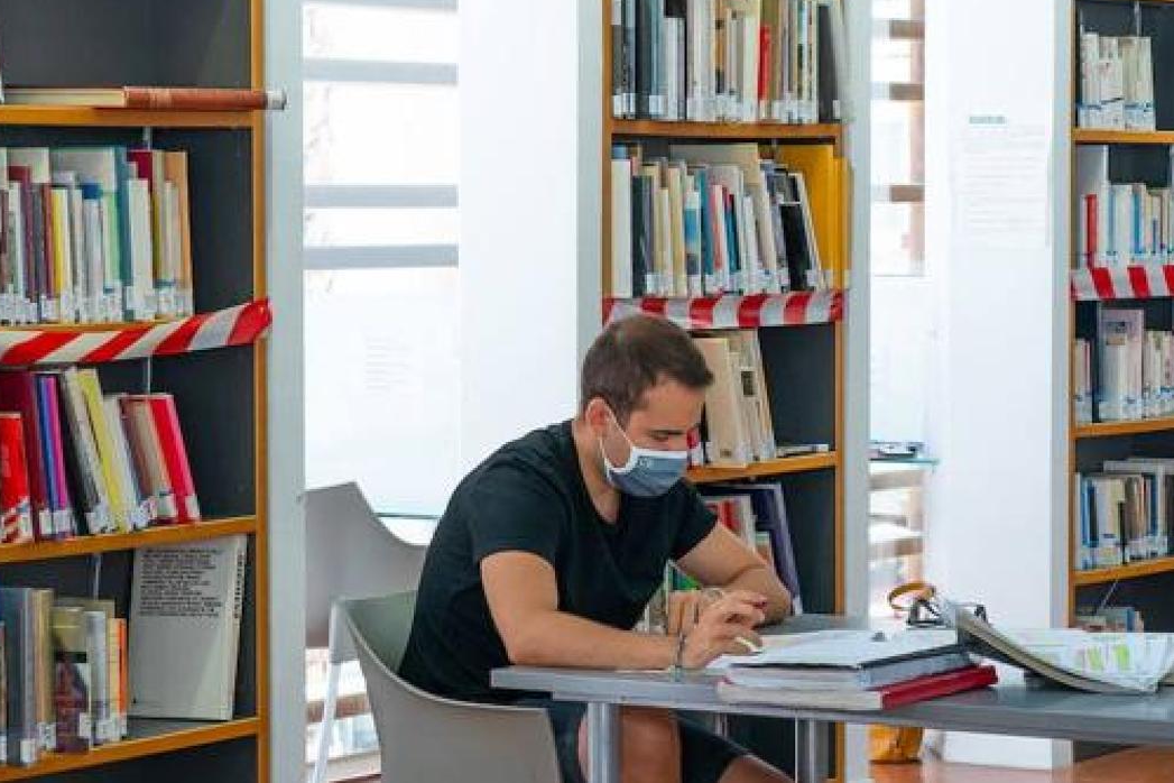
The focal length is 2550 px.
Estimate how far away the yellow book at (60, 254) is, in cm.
461.3
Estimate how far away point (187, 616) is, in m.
4.996
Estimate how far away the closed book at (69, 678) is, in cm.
464.1
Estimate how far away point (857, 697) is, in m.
3.551
